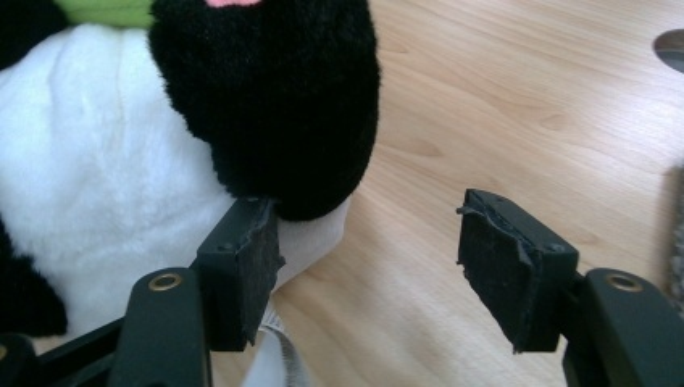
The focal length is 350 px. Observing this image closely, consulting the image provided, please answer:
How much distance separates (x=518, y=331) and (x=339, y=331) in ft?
0.30

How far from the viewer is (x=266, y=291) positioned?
0.09 meters

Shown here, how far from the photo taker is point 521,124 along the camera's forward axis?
7.87 inches

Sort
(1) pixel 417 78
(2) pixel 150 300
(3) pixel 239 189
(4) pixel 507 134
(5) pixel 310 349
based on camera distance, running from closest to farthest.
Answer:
(2) pixel 150 300
(3) pixel 239 189
(5) pixel 310 349
(4) pixel 507 134
(1) pixel 417 78

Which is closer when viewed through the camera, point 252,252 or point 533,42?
point 252,252

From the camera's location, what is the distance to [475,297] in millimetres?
152

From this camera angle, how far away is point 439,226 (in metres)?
0.17

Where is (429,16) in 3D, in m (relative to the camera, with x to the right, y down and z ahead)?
(0.067, -0.133, 0.263)

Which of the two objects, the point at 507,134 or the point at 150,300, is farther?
the point at 507,134

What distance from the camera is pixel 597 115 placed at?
199mm

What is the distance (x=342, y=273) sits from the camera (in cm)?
16.3

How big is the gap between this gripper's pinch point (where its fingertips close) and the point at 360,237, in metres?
0.06

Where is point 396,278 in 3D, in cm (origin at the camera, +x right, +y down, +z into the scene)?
(2.5, 3.9, 16.0)

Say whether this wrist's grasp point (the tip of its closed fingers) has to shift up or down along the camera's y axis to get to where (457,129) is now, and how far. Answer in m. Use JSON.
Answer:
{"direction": "up", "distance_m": 0.043}

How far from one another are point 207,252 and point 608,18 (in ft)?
1.00

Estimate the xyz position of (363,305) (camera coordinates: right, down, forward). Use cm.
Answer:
(1.0, 5.0, 15.5)

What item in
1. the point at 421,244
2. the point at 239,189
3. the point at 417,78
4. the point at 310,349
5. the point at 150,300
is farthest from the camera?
the point at 417,78

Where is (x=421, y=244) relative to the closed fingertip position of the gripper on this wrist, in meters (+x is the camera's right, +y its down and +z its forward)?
(0.030, 0.018, 0.055)

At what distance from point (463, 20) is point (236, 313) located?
0.869ft

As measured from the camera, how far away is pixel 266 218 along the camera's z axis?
86 millimetres

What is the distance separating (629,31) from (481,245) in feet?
0.81

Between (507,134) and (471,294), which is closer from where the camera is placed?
(471,294)

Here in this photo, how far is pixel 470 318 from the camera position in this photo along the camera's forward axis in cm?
14.8

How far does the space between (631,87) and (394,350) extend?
20.8cm

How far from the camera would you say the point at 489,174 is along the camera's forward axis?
18.4 cm

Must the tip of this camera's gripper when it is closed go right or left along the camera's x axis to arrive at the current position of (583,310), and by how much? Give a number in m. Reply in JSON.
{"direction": "right", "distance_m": 0.035}

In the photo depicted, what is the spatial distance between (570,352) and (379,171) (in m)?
0.14
